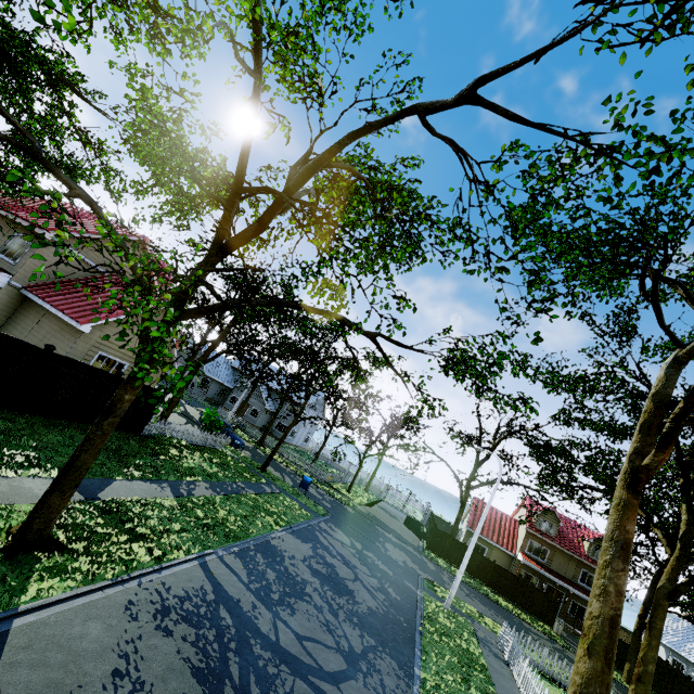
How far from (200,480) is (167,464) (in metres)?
1.72

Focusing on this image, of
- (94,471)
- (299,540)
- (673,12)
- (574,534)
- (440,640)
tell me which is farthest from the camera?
(574,534)

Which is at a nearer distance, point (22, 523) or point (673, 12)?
point (673, 12)

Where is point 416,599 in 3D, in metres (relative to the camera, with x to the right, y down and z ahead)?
(3.52, 12.68, 17.45)

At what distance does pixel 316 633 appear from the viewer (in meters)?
9.66

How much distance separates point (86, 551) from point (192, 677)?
3.67m

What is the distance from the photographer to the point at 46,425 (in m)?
12.3

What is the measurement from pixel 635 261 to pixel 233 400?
46.6 m

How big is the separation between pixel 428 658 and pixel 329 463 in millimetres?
47707

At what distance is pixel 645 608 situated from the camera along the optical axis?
25828mm

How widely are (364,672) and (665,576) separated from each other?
19951 mm

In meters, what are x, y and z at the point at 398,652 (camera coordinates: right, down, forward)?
(1.67, 9.89, 11.24)

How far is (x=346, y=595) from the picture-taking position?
1315cm

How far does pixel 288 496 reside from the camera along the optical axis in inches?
907

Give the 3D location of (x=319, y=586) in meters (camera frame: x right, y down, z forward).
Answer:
(-1.01, 8.73, 12.67)

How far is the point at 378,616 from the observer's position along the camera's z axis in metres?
13.0

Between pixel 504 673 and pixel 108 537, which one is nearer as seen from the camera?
pixel 108 537

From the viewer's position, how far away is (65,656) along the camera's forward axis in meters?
5.39

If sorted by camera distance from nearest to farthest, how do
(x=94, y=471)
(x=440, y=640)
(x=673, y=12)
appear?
(x=673, y=12) → (x=94, y=471) → (x=440, y=640)

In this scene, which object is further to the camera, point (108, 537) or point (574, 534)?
point (574, 534)

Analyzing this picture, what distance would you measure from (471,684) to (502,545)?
97.4 ft

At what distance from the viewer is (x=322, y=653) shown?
8.98 m

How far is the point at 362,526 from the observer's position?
27.0 m
